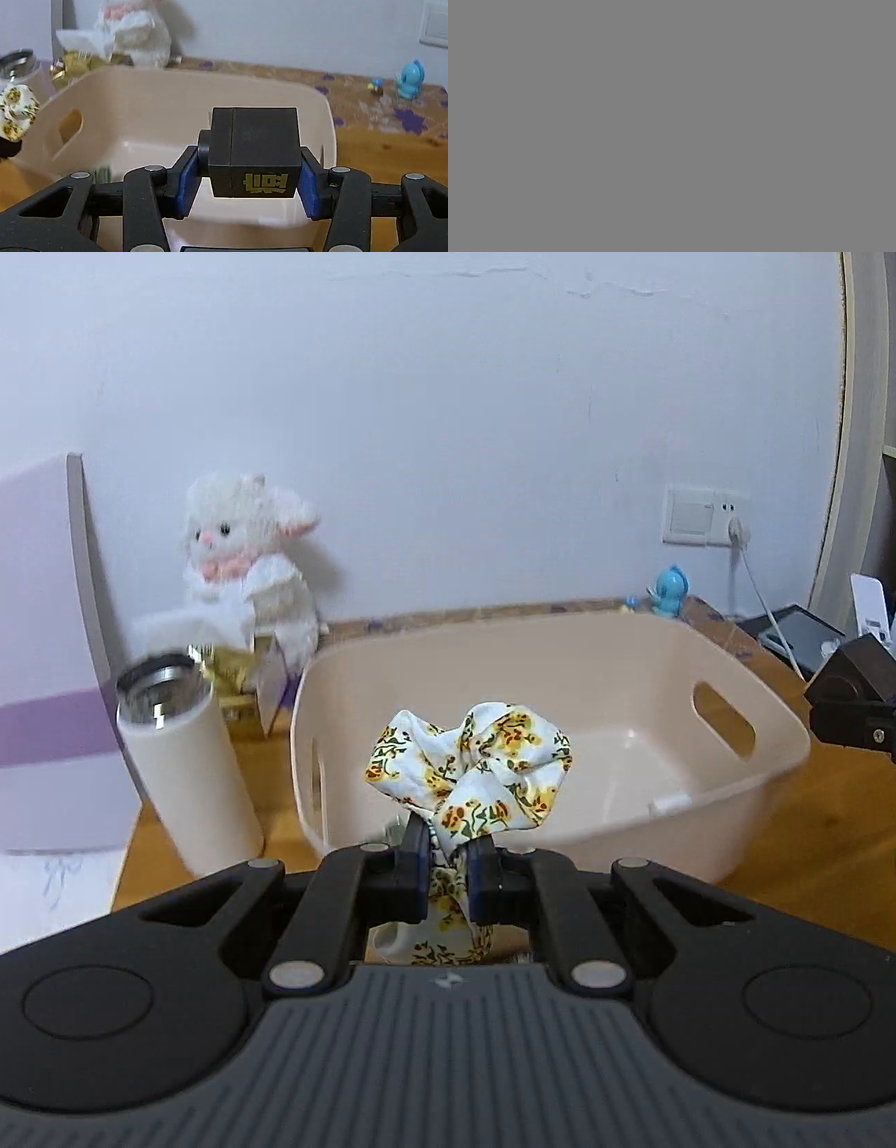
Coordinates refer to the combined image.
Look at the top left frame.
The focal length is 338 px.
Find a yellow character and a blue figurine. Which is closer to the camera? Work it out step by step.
Yellow character: at (256, 183), depth ~ 12.4 cm
Blue figurine: at (411, 79), depth ~ 56.4 cm
Compare the depths: 12.4 < 56.4
Closer to the camera: yellow character
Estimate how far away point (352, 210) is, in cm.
7.3
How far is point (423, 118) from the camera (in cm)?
52.4
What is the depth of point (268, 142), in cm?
12.6
